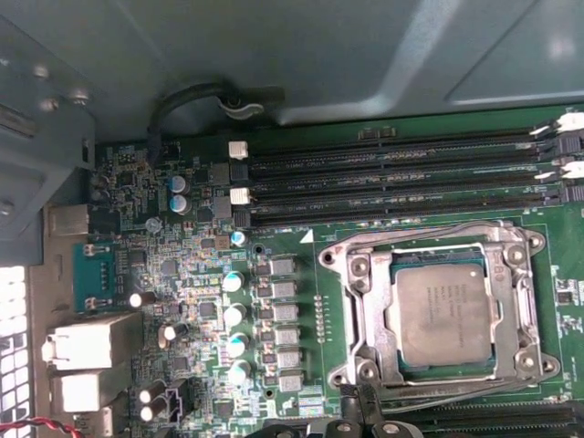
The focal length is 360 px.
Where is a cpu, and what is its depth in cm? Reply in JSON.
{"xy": [443, 315], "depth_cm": 15.6}
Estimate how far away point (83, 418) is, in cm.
15.2
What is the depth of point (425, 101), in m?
0.157
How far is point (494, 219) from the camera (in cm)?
16.4
